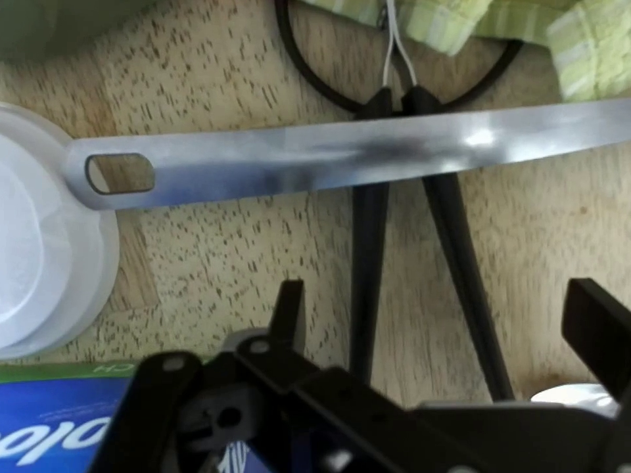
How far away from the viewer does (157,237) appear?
18.4 centimetres

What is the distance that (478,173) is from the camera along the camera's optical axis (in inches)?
6.88

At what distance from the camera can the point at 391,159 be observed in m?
0.15

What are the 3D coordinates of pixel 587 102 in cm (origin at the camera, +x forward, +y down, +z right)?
(14.7, -4.2, 8.5)

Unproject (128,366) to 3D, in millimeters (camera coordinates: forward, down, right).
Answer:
(187, 49, -71)

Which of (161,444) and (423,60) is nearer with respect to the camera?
(161,444)

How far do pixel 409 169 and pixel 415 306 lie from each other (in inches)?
2.33

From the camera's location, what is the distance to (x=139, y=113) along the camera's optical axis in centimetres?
18.0

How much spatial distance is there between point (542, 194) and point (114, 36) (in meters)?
0.17

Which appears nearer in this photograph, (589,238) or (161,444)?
(161,444)

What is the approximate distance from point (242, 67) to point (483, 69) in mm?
87

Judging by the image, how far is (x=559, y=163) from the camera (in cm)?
17.3

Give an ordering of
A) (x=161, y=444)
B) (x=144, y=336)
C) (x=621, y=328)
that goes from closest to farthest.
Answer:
(x=161, y=444), (x=621, y=328), (x=144, y=336)

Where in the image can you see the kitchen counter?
(235,250)

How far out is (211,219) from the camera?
0.598 feet

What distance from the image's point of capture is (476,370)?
0.18 meters

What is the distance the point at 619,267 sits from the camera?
0.18 m

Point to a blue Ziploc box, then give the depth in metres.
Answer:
[18, 420], 0.158 metres

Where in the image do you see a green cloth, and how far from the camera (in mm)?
(630,39), 136 mm

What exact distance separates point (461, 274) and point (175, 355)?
97 mm
